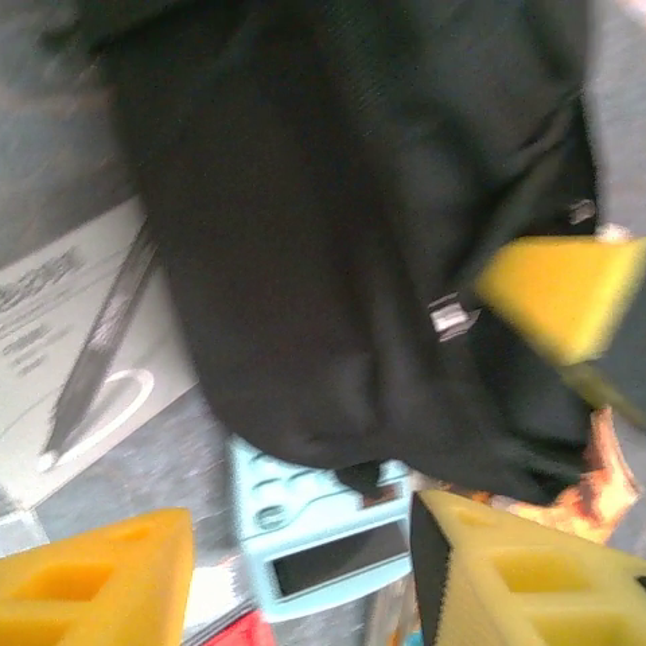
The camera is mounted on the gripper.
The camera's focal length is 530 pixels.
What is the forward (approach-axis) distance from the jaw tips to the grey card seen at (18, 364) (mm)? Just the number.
103
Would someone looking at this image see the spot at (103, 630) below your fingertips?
yes
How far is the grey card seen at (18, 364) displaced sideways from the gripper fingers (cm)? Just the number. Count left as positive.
+10.8
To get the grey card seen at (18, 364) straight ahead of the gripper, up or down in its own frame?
down
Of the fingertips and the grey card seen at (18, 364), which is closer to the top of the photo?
the grey card seen at (18, 364)
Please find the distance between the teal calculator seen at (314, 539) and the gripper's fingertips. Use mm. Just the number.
212
